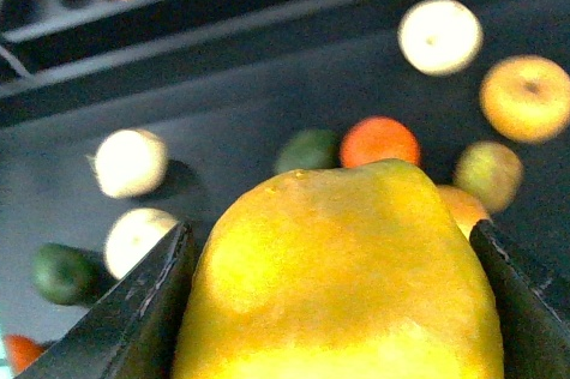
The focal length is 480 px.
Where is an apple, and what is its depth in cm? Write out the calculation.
Location: (527, 97)
Edges: (497, 129), (559, 67)
Apparent span = sqrt((559 - 497)**2 + (129 - 67)**2) = 88 px
Real span ~ 8.2 cm
Distance from the camera = focal length * real span / apparent span = 480 * 8.2 / 88 = 44.7 cm
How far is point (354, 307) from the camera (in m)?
0.072
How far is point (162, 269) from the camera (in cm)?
8.1
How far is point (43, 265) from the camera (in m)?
0.476
